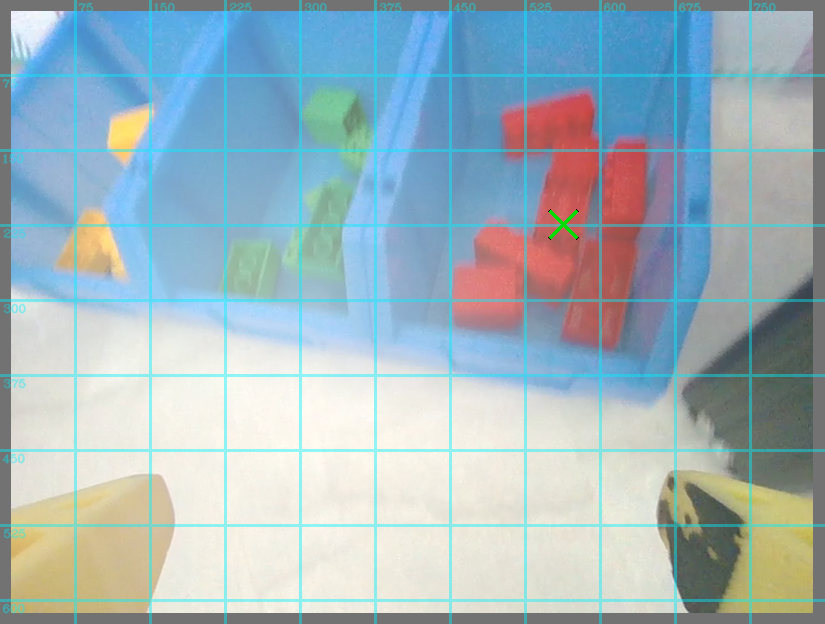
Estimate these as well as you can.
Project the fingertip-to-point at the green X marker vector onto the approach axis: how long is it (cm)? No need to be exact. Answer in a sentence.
The axial distance from the jaws to the point at the green X marker is 24 cm.
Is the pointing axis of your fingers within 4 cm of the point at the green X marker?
No.
